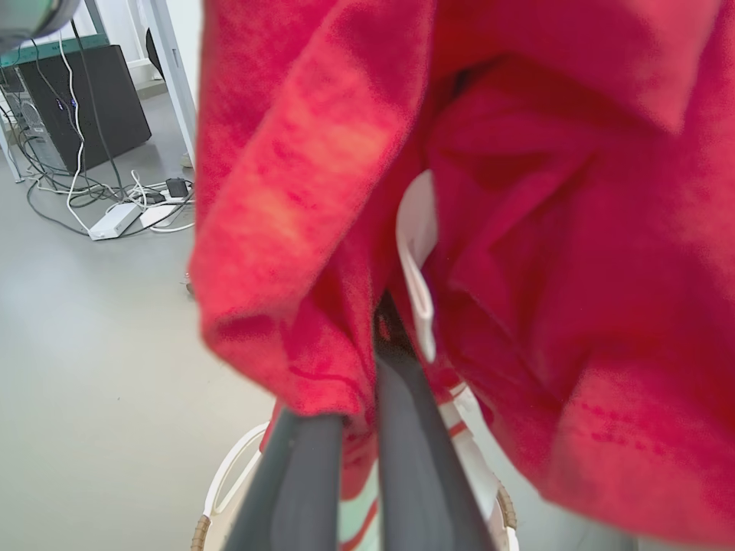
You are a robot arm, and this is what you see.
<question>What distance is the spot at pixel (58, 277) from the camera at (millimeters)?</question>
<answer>994 mm</answer>
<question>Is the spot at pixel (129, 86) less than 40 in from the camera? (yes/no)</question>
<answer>No</answer>
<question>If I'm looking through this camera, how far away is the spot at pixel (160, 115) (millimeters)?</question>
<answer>2410 mm</answer>
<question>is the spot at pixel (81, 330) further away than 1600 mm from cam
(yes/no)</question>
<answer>No</answer>
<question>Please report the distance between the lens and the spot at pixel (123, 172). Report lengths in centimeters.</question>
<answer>167.0 cm</answer>
